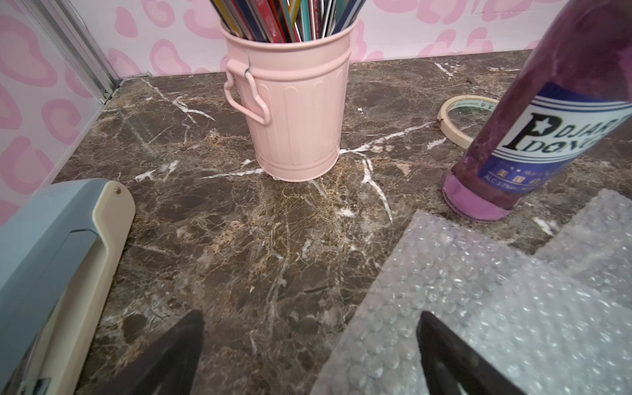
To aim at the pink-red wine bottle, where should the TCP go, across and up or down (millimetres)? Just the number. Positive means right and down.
125, -78
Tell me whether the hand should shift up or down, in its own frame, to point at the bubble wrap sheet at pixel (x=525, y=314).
down
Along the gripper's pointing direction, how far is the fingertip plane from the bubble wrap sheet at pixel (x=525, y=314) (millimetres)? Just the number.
37
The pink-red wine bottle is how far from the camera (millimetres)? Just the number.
108
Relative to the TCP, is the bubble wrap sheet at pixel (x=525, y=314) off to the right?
yes
